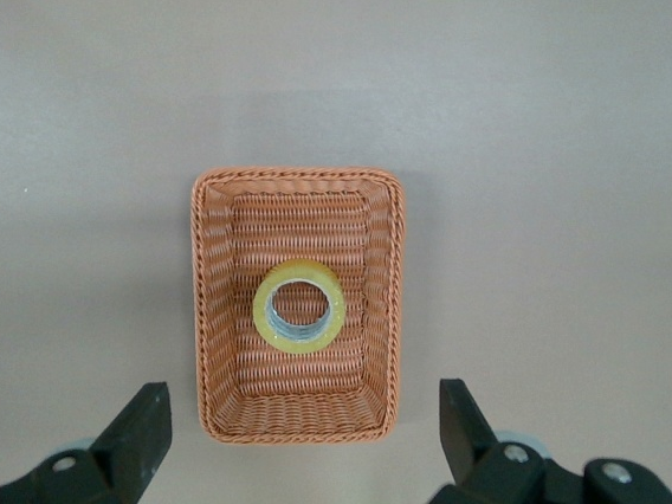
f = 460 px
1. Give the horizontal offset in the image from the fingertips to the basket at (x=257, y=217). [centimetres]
Should be 8.3 centimetres to the left.
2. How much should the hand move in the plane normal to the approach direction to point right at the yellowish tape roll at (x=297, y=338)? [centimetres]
Move 3.2 centimetres to the left and 13.1 centimetres down.
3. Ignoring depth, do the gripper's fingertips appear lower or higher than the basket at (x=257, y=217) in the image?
The gripper's fingertips are lower in the image.
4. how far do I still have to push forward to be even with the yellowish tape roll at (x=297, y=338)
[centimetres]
39.2 centimetres along the approach axis.
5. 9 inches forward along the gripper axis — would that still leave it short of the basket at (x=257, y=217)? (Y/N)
Y
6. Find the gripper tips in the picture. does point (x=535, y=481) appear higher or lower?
Point (x=535, y=481) is lower in the picture.
